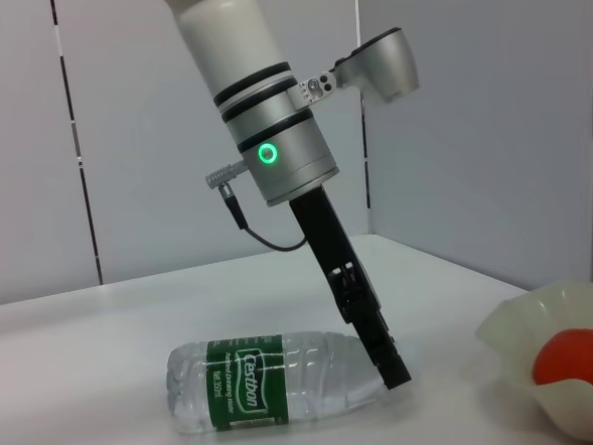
**Question:** What's the depth of the surface at (276, 346) in this frame in millimeters? No need to be exact.
**Answer:** 428

**Question:** What distance is the surface at (173, 413) from the camera at in millimeters? No need to be exact.
**Answer:** 419

**Question:** Out of the surface at (371, 21) and the surface at (491, 364), which one is the farther away?
**Answer:** surface at (371, 21)

**Question:** Which one is more in the foreground, the surface at (49, 361) or the surface at (392, 245)?
**Answer:** surface at (49, 361)

**Question:** What's the distance between the surface at (491, 364) and the surface at (49, 361) in millimeters? No need to be exact.
**Answer:** 400

**Question:** If you measured straight from the surface at (173, 413) to the surface at (391, 235) with a ruler, what would you get in millimeters? No need to be exact.
**Answer:** 540

**Question:** how far is the surface at (276, 346) from the surface at (392, 245) in real life
Report lengths in millimeters. No need to be exact.
**Answer:** 477

**Question:** Depth to the surface at (391, 235), please. Report lengths in millimeters. No need to be exact.
**Answer:** 897

